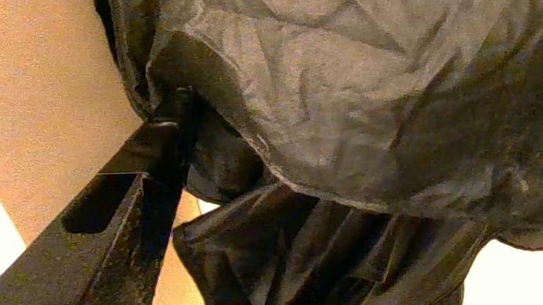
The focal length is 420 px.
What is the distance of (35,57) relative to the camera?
101 mm

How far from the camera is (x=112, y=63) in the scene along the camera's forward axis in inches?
3.56

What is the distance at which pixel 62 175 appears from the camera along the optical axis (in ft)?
0.371

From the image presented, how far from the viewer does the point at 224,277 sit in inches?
3.54

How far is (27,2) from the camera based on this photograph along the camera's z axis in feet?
0.319

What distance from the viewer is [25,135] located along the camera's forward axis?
10.3 cm

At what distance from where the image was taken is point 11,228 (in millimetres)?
105

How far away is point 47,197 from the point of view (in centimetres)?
11.0
